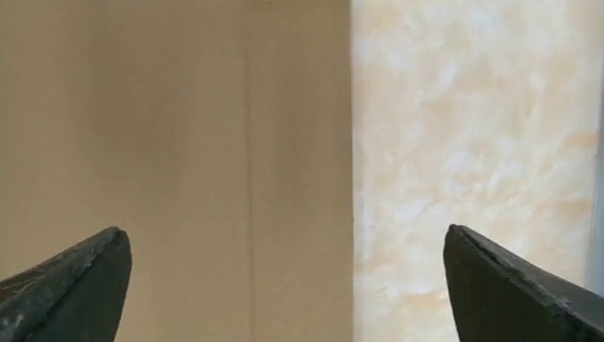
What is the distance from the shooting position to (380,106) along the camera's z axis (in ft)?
1.134

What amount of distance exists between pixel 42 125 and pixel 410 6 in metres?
0.230

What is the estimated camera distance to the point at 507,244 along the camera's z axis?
1.289 ft

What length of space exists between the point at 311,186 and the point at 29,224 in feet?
0.513

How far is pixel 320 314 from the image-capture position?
342 mm

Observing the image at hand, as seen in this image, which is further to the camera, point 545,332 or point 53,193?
point 53,193

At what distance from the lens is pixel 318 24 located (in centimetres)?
32.5

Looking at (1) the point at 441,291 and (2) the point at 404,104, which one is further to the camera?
(1) the point at 441,291

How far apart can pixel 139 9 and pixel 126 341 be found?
18.1cm

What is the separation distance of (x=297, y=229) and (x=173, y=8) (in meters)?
0.146

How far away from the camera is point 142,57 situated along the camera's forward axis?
29.0 centimetres

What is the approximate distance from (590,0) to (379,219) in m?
0.236

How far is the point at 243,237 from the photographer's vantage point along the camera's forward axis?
32.0cm

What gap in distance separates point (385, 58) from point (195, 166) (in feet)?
0.450

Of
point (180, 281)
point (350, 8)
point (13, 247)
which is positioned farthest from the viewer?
point (350, 8)

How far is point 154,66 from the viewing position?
29.3cm

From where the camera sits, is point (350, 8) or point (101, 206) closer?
point (101, 206)

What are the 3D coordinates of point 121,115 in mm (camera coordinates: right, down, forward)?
(-96, -30, 289)

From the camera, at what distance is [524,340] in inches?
3.92

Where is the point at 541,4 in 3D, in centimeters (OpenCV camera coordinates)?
(17.2, -11.9, 38.6)

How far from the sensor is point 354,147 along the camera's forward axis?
34.1 centimetres

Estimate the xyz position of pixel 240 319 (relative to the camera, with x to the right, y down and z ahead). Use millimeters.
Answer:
(-36, 88, 323)

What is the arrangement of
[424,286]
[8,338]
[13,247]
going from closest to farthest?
[8,338]
[13,247]
[424,286]
